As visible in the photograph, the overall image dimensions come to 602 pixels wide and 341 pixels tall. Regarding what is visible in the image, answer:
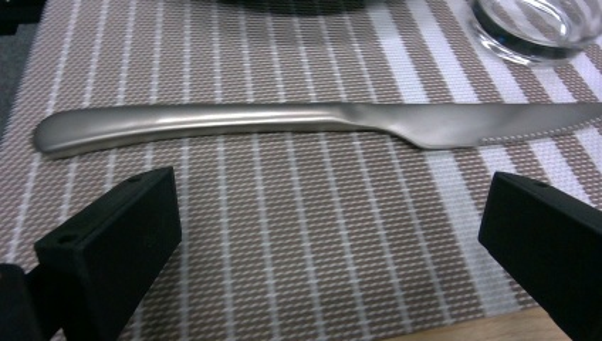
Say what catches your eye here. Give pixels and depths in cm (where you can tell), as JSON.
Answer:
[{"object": "knife", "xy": [298, 122], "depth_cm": 11.6}, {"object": "glass", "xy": [528, 27]}]

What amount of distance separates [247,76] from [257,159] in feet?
0.137

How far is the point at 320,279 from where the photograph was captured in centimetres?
9.5

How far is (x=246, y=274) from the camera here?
9.4 cm

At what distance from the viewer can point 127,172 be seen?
0.108 meters

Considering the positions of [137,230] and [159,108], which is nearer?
[137,230]

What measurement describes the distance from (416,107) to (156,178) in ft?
0.322

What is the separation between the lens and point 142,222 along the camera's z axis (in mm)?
70

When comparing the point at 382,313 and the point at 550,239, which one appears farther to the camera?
the point at 382,313

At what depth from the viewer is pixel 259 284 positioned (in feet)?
0.305

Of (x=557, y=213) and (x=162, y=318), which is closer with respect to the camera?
(x=557, y=213)

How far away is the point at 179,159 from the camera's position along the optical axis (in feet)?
0.365

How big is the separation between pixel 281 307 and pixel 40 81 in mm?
131

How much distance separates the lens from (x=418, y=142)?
0.117 meters

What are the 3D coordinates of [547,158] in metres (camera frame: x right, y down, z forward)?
(0.098, -0.005, 0.120)

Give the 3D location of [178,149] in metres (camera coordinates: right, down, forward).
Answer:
(-0.045, -0.007, 0.113)

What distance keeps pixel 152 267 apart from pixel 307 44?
0.374ft

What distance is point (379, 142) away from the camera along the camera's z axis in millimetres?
119
